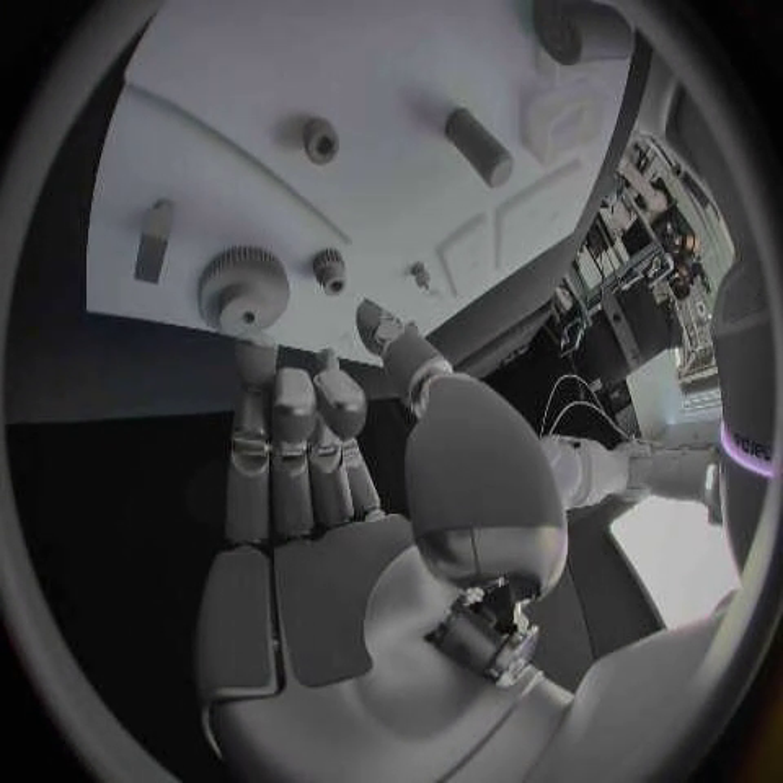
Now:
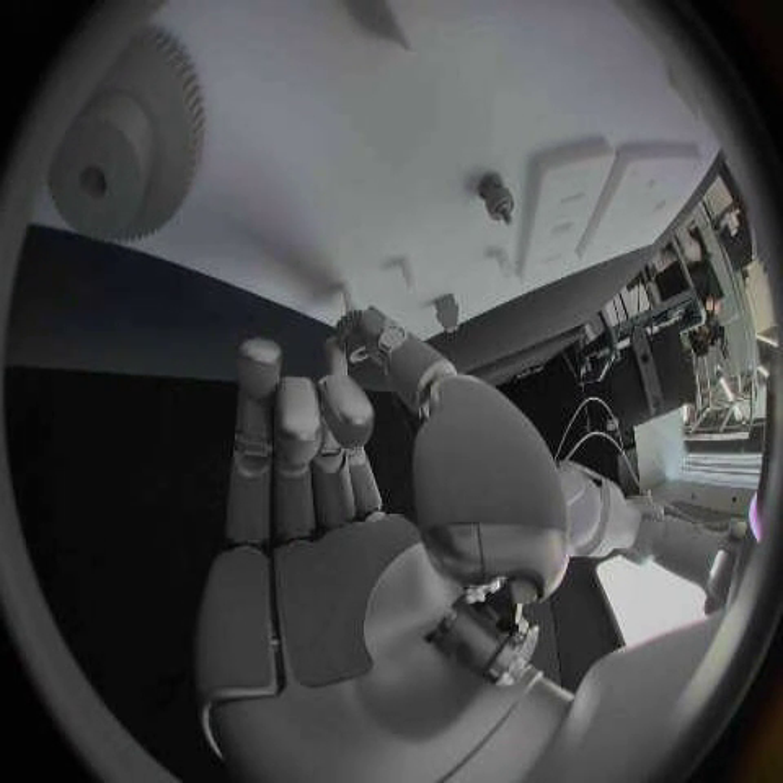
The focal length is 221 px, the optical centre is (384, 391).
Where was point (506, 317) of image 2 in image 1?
[464, 318]
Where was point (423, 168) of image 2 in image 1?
[379, 272]
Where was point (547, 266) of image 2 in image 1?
[478, 281]
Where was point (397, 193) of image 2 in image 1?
[368, 286]
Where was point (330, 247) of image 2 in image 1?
[337, 317]
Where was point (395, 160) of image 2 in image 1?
[365, 275]
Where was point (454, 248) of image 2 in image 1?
[406, 296]
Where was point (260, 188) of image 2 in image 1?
[304, 301]
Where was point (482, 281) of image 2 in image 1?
[431, 305]
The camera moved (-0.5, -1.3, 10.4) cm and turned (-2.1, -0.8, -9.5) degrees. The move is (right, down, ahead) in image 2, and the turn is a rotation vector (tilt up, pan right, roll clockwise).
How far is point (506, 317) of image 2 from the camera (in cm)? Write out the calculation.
Same point in image 1: (464, 318)
Lens distortion: too large to triangulate
Estimated depth ≈ 29.6 cm
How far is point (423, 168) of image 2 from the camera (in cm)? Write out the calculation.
Same point in image 1: (379, 272)
Lens distortion: too large to triangulate
Estimated depth ≈ 7.6 cm
